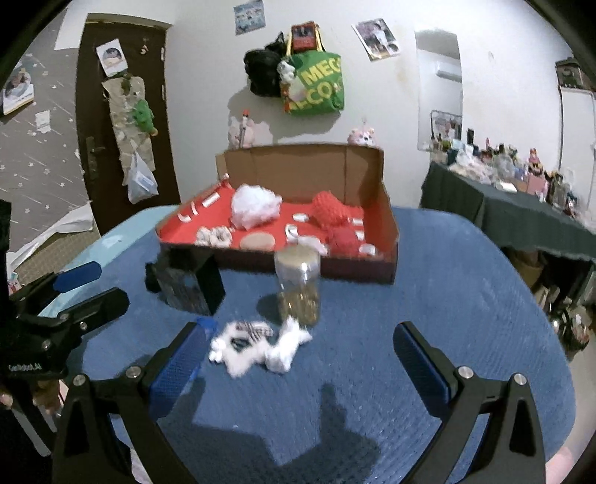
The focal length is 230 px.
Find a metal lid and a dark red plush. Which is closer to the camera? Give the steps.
Metal lid: at (297, 263), depth: about 19.0 cm
Dark red plush: at (330, 212), depth: about 37.5 cm
Depths: 19.0 < 37.5
Closer: metal lid
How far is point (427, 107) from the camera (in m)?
0.950
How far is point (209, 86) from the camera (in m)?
1.138
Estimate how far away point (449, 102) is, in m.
0.885
